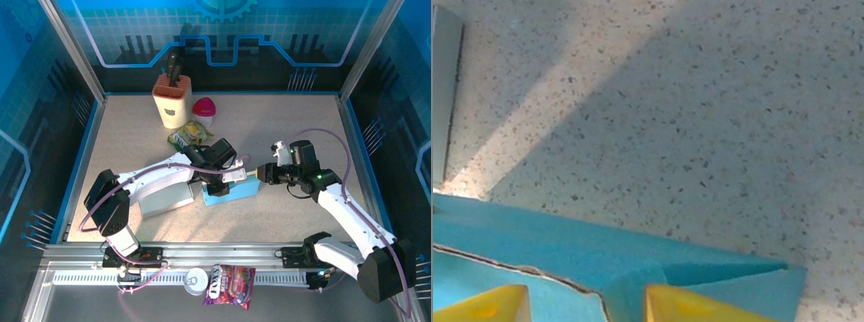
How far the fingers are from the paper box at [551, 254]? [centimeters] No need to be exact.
3
